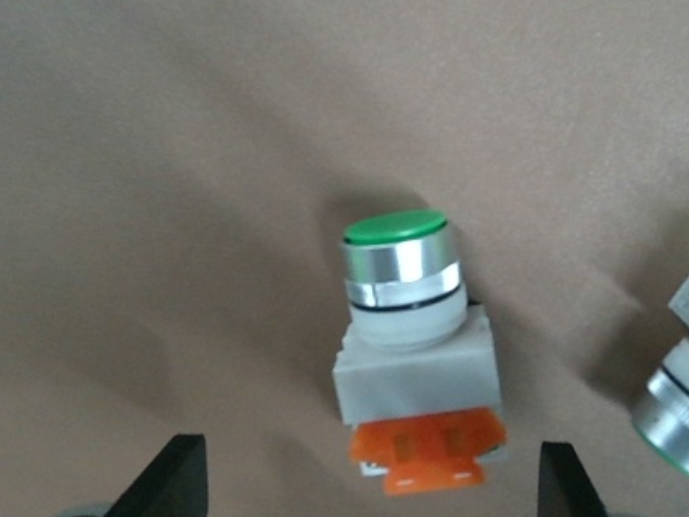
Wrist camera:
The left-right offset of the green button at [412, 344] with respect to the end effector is 0.4 inches to the right.
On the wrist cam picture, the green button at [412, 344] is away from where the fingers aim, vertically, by 1.6 inches up.
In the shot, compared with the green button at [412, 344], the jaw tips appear lower.
